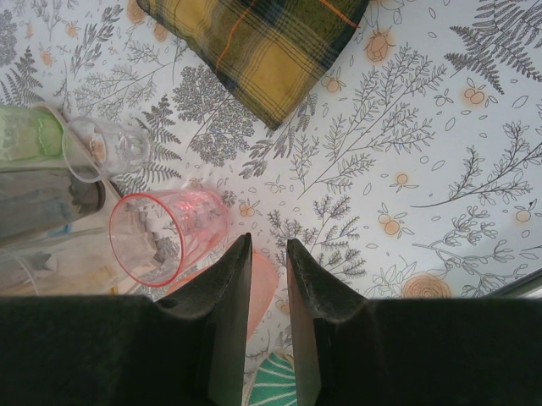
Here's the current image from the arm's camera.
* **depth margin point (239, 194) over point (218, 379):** 26.7 centimetres
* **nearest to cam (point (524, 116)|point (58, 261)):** point (524, 116)
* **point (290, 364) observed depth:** 25.8 centimetres
